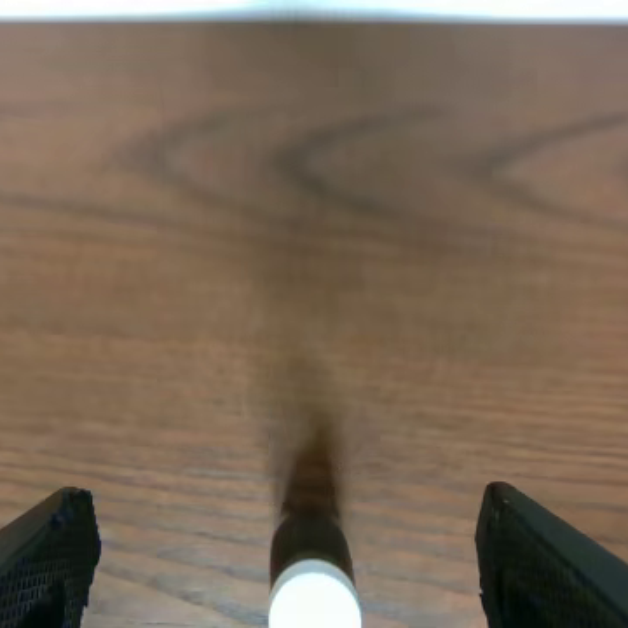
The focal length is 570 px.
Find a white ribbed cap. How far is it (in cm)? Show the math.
Pixel: (313, 599)
Edges: (271, 593), (354, 593)
Size in pixels = 354 - 271 = 83 px
Real size: about 2.7 cm
Depth = focal length * real size / size in pixels = 570 * 2.7 / 83 = 18.5 cm
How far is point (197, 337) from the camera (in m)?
0.313
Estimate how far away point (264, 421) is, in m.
0.302
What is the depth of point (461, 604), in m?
0.277
